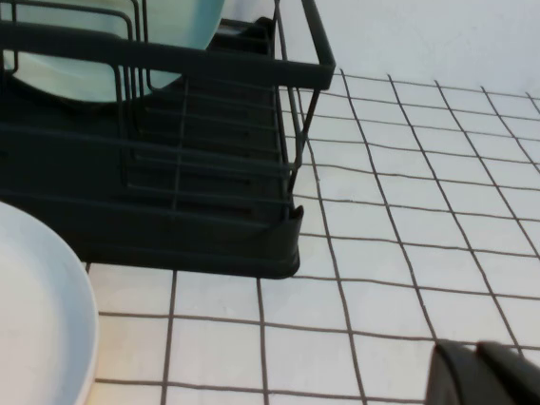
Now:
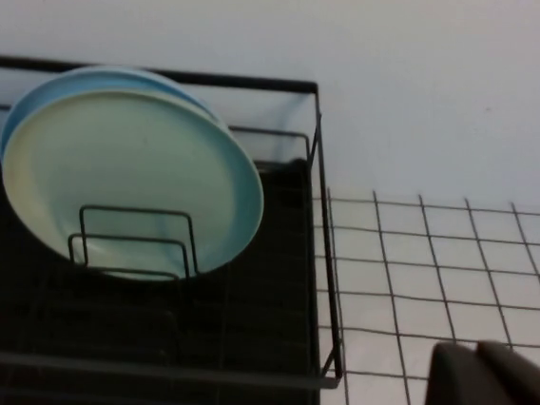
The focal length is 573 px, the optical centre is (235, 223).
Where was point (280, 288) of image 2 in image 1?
[246, 125]
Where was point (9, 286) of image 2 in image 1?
out of view
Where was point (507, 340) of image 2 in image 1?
[491, 184]
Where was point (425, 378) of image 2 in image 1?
[409, 207]
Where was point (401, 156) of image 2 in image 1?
[369, 21]
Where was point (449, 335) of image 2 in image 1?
[429, 176]
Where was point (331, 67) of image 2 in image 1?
out of view
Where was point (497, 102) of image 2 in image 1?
out of view
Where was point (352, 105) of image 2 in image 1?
out of view
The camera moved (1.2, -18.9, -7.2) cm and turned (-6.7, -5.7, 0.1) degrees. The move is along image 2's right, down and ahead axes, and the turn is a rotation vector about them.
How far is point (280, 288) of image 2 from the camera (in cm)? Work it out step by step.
Match in image 1: (246, 125)
Lens distortion: small
With the camera's turn undone = (246, 125) rotated by (6.7, 5.7, -0.1) degrees = (304, 53)
Parallax in y = 53 − 288 = -235 px
Pixels from centre = 53 − 223 = -170 px
Depth = (focal length × move down − pixels from centre × move ahead) ÷ parallax = (573 × (-18.9) − (-170) × (-7.2)) ÷ (-235) = (-10829.7 − 1224) ÷ (-235) = -12053.7 ÷ (-235) = 51.3 cm
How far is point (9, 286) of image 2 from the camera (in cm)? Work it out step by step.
Match in image 1: out of view, so can't triangulate
Depth ≈ 49.8 cm
